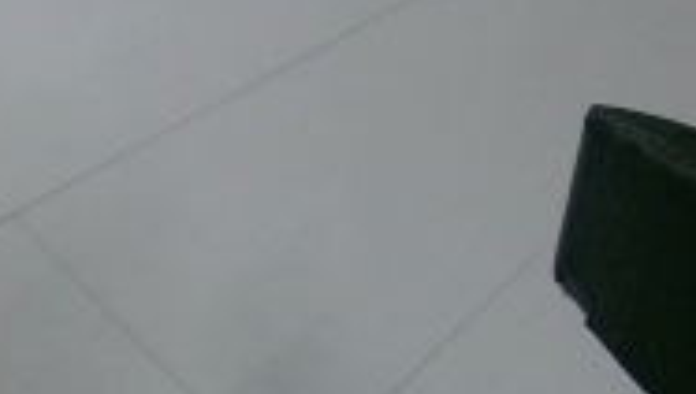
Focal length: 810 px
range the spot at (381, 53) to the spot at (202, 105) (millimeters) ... 67
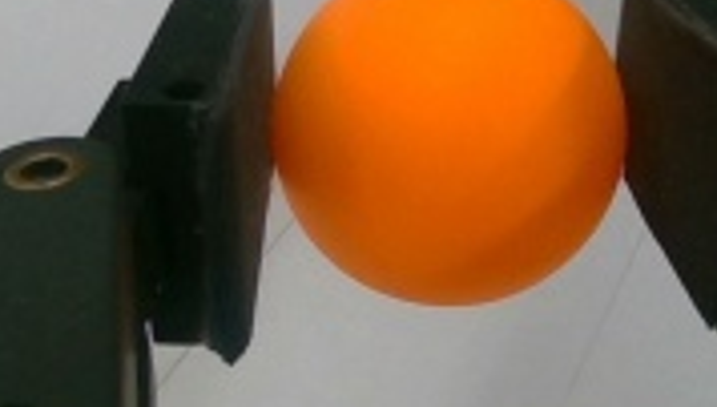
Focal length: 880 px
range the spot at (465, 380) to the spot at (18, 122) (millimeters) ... 153
